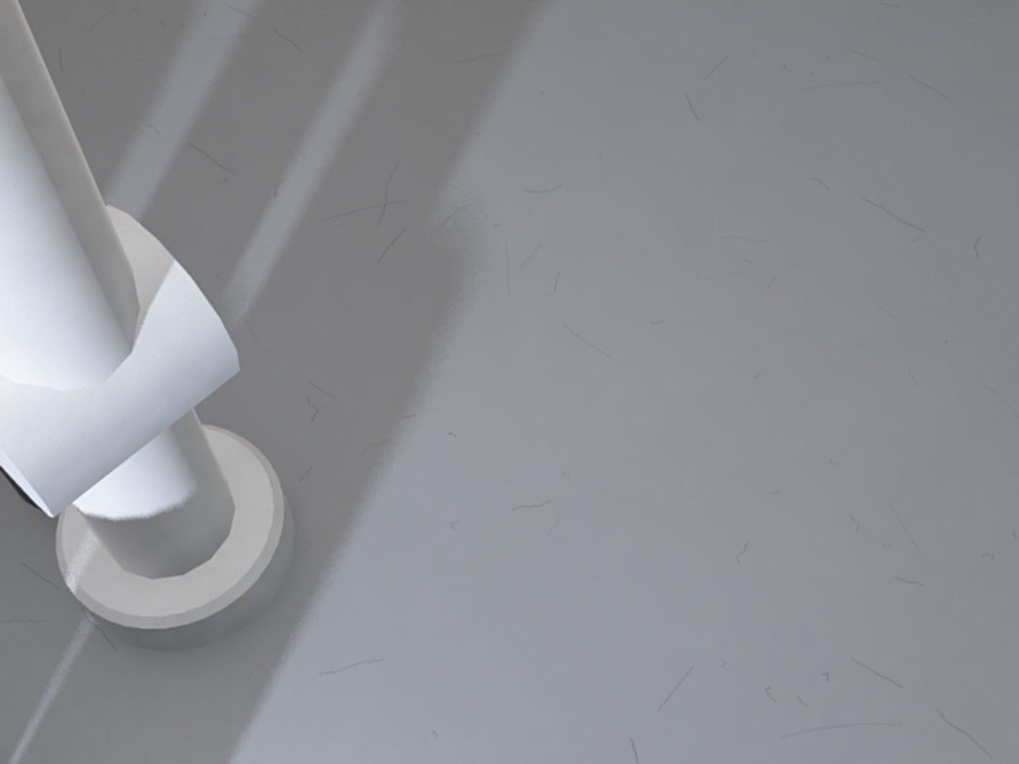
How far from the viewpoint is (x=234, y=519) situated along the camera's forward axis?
57.0 cm

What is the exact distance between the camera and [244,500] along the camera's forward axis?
22.63 inches

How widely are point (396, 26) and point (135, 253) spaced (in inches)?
15.43

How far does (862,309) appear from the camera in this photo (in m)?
0.663

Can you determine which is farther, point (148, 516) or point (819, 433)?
point (819, 433)

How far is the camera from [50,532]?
608 mm

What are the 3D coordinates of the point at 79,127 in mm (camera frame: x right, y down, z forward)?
(-252, -149, 749)

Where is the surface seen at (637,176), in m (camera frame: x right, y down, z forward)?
(0.072, -0.115, 0.716)

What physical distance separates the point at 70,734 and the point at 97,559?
76 mm

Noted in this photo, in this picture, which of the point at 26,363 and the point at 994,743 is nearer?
the point at 26,363

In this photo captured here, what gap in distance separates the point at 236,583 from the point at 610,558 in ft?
0.556

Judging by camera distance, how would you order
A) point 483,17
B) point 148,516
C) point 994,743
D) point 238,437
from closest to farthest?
point 148,516 → point 994,743 → point 238,437 → point 483,17

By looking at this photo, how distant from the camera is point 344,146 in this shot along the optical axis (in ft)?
2.411

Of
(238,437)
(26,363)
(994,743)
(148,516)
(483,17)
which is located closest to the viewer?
(26,363)

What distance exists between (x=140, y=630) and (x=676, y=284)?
31.9 cm

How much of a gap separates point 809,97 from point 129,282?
45.7 cm

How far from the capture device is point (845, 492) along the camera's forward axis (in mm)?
607

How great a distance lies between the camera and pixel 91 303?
15.85 inches

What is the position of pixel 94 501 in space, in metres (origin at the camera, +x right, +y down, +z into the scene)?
(-0.161, 0.046, 0.496)

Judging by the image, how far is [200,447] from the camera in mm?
517

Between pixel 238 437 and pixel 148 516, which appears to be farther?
pixel 238 437

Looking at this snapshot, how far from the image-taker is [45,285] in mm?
381

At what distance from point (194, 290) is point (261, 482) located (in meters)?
0.155
